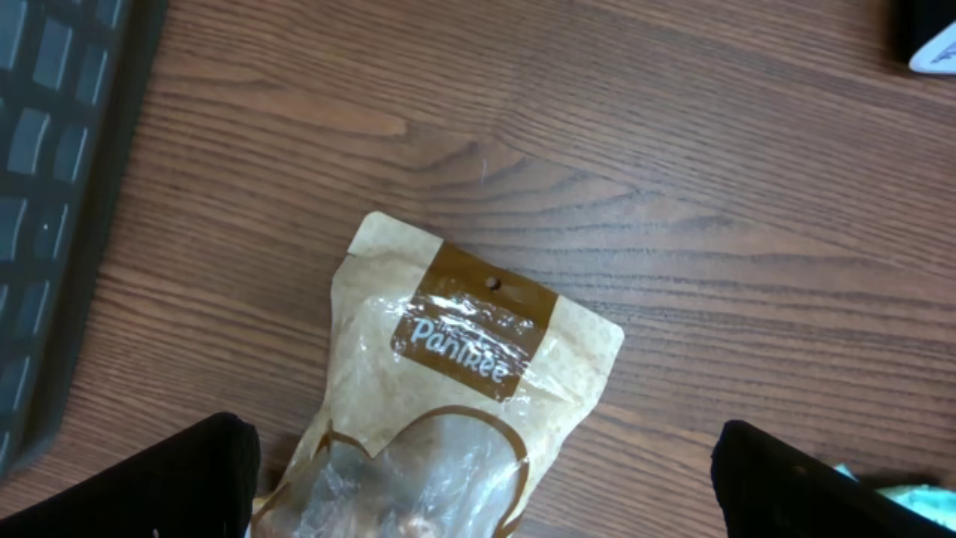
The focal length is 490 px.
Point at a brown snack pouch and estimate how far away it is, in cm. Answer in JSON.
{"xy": [472, 359], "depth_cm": 25.0}
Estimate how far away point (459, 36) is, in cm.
26.7
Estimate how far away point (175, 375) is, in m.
0.269
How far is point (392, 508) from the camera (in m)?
0.240
